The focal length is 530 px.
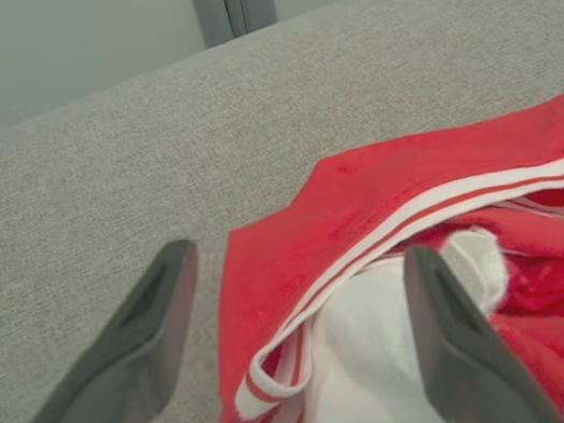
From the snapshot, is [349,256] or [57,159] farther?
[57,159]

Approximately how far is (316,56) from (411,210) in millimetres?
202

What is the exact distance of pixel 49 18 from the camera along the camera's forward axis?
0.631 meters

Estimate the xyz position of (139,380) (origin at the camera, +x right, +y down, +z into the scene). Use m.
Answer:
(-0.021, 0.025, 0.076)

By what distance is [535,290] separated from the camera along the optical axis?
0.163m

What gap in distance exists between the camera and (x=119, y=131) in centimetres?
32.5

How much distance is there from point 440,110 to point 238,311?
18.2 centimetres

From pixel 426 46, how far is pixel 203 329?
22.9cm

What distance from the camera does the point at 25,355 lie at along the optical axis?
8.97 inches

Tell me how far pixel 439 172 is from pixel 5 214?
0.230 metres

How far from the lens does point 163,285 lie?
9.2 centimetres

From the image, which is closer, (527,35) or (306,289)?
(306,289)

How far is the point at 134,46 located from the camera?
0.704 m

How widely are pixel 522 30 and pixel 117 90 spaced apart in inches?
10.70

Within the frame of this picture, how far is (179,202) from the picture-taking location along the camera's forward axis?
0.274m

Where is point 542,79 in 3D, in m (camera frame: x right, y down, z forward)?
(0.150, -0.076, 0.302)

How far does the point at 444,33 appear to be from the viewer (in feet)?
1.127

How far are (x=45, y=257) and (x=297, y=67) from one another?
19.0 centimetres

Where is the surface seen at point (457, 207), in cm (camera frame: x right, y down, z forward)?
(5.8, -0.1, 17.2)

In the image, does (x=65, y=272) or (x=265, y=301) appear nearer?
(x=265, y=301)

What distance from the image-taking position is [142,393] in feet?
0.254

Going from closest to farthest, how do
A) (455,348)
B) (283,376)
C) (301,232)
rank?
(455,348) < (283,376) < (301,232)

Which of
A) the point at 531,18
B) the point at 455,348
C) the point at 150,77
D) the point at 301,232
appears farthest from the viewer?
the point at 150,77
